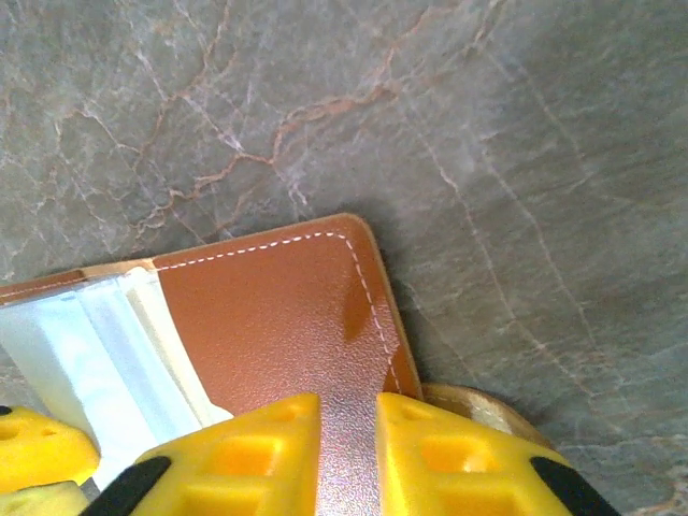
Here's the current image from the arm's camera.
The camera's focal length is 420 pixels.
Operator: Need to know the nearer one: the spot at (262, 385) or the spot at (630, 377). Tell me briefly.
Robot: It's the spot at (630, 377).
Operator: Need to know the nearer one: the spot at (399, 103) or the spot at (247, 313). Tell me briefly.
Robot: It's the spot at (399, 103).
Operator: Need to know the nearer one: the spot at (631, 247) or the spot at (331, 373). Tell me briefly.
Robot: It's the spot at (631, 247).
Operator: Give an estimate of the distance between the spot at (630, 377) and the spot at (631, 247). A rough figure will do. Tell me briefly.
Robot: Around 1in, point to point.
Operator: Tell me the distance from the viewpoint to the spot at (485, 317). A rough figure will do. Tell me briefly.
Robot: Its depth is about 3in.
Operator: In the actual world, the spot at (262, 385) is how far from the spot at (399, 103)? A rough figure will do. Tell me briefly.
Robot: It comes to 3in.
